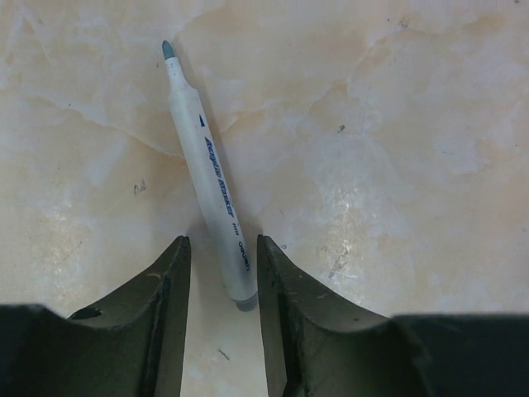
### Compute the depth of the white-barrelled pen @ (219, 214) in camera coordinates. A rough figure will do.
0.14 m.

